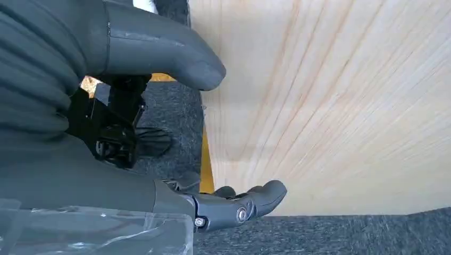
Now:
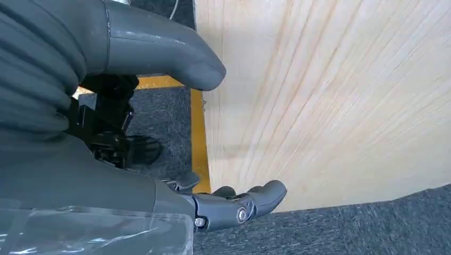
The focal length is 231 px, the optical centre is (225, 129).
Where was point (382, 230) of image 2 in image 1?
[393, 244]
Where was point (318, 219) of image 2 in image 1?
[326, 226]
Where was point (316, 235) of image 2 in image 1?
[321, 243]
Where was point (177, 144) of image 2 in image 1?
[188, 139]
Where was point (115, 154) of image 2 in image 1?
[121, 148]
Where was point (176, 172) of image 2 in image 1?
[185, 167]
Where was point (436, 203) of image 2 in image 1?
out of view
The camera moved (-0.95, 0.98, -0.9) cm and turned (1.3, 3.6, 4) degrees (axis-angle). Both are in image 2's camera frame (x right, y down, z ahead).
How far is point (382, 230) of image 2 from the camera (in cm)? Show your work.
Match in image 1: (393, 244)
Lens distortion: small
Corrected for the turn = (393, 244) rotated by (-1.3, -3.6, -4) degrees = (381, 234)
Disparity in y = 234 - 230 = 4 px, too small to triangulate
Depth ~ 66.3 cm
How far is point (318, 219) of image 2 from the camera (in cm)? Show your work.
Match in image 1: (326, 226)
Lens distortion: small
Corrected for the turn = (326, 226) rotated by (-1.3, -3.6, -4) degrees = (317, 223)
Disparity in y = 223 - 219 = 4 px, too small to triangulate
Depth ~ 67.3 cm
